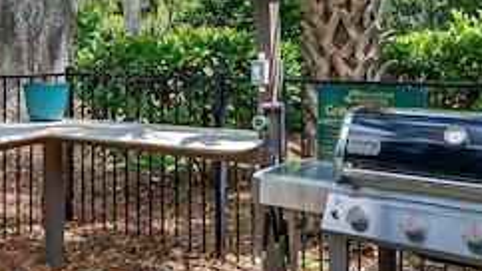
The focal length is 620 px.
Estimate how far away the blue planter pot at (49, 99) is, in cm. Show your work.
Endpoints: (23, 99), (70, 99)
Real span: about 30.5 cm
Apparent span = 70 - 23 = 47 px
Distance from the camera = focal length * real span / apparent span = 620 * 30.5 / 47 = 402.3 cm
